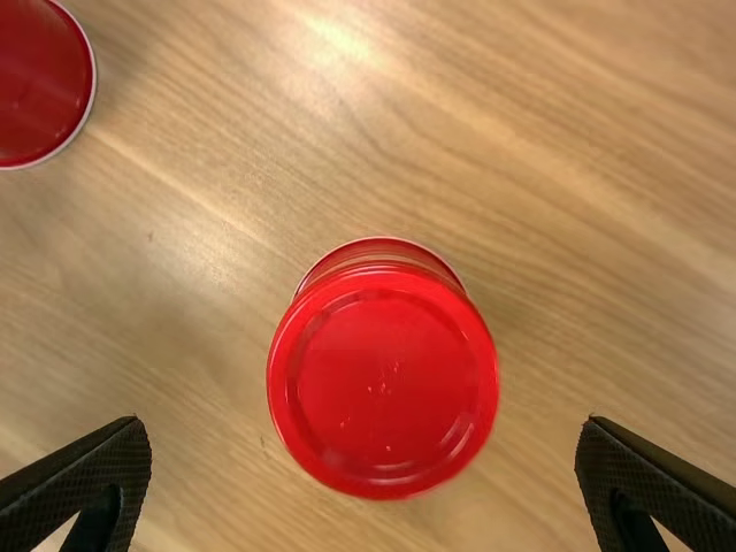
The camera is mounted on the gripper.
Need the farther of pixel (385, 490) and pixel (102, 292) from the camera. Answer in a sentence.
Pixel (102, 292) is more distant.
Depth of pixel (278, 523) from the viewer? Tell me briefly.
Maybe 23.0 cm.
Depth of pixel (252, 442) from the viewer? Answer in a sentence.
That's 23.0 cm.
What's the range from the camera to pixel (514, 104)? Tell me briefly.
22.3 cm.
Find the depth of pixel (293, 381). Tell me briefly.
11.7 cm, roughly.
Need depth of pixel (538, 401) from the camera. Tell me briefly.
22.4 cm or so.
Report the point-to-point distance between pixel (385, 490) and pixel (538, 401). Tell me briefly.
Close to 13.5 cm.
